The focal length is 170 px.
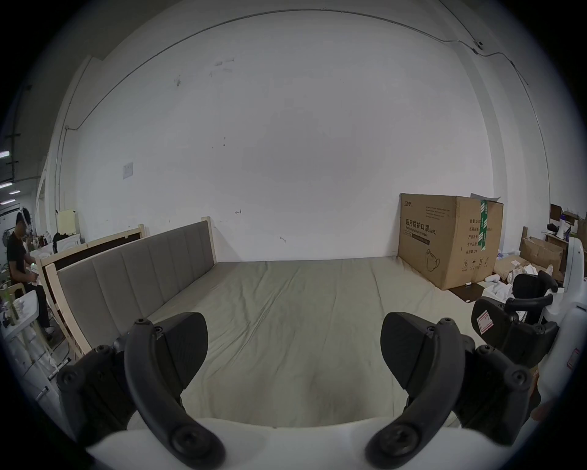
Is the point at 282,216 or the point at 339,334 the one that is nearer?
the point at 339,334

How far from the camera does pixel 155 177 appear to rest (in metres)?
1.245

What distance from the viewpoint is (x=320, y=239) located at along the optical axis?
1283 millimetres

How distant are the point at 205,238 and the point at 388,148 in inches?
61.17

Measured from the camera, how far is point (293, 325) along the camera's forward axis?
1.990 feet

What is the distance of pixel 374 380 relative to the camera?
0.329 m

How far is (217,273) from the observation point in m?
1.110

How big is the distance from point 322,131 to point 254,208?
30.08 inches

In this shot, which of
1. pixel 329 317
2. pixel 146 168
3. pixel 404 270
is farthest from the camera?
pixel 146 168

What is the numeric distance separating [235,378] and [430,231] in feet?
3.787

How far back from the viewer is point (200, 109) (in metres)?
1.098

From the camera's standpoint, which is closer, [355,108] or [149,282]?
[149,282]

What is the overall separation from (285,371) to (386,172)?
4.430 feet

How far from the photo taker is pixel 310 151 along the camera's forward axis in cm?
115.1

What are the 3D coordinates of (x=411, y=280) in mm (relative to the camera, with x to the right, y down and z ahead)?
(684, 257, 841)

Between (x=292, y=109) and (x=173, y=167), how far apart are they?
1114 mm

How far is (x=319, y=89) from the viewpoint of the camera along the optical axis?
103.0 centimetres

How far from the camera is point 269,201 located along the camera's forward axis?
124.7 centimetres

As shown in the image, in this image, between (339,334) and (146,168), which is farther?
(146,168)

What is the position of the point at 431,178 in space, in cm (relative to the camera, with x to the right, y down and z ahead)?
(114.5, -47.9, 110.0)

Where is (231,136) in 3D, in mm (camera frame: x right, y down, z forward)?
(-481, -770, 1153)

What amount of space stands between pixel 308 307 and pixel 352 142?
1131 mm

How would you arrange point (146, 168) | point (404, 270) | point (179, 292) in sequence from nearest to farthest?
point (179, 292)
point (404, 270)
point (146, 168)
